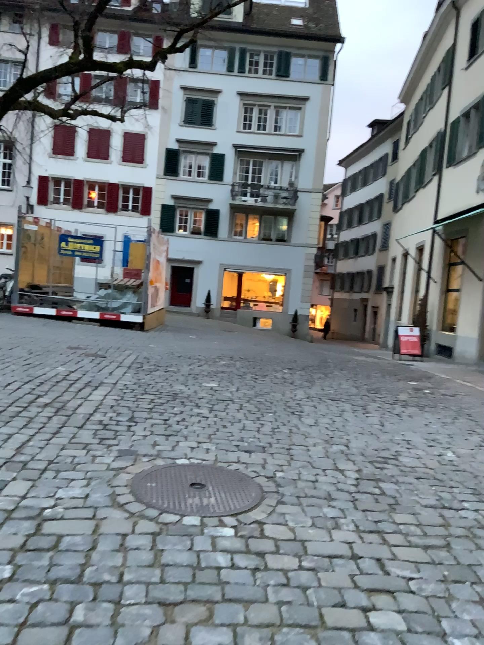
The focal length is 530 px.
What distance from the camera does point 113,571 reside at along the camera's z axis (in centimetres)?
219

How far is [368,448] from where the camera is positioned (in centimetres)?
424

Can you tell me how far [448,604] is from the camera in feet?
7.22

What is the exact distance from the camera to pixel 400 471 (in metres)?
3.77

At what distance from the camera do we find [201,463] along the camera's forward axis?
3527 millimetres

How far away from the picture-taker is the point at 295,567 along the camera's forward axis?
7.70 ft

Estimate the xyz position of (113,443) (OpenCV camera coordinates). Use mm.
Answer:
(-907, 910, 3793)

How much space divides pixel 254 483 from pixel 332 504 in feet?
1.58

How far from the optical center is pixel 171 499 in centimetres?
291

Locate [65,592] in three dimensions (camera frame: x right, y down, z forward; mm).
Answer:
(-672, 1060, 2045)

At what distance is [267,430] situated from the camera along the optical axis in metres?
4.52

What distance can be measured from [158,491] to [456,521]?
1.68 metres

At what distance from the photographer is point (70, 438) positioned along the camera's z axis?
3816mm

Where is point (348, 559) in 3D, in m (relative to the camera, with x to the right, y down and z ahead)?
(0.49, 1.12, 2.46)

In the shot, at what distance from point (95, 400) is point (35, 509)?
7.26 ft
